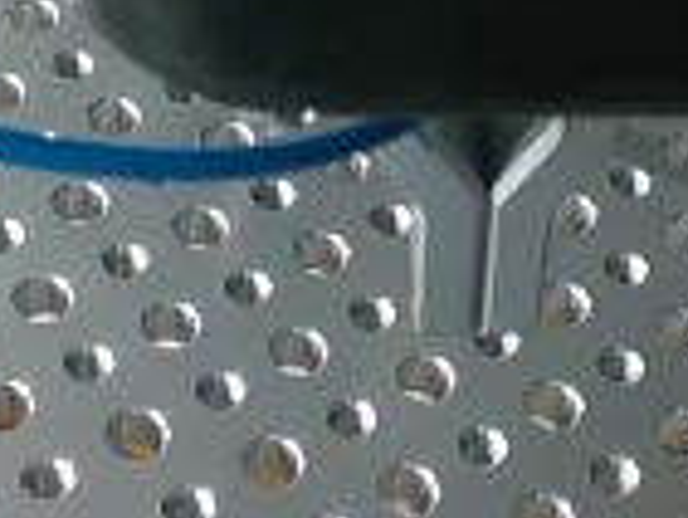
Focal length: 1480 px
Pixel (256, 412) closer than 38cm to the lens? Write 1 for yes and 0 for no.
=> 1
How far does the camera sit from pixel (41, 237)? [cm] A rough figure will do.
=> It's 23cm away.
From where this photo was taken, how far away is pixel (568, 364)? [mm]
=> The depth is 227mm.
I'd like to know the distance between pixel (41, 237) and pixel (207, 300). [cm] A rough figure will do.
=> roughly 3cm
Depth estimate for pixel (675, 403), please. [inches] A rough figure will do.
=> Approximately 9in.
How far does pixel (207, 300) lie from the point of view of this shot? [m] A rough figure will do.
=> The camera is 0.23m from pixel (207, 300).
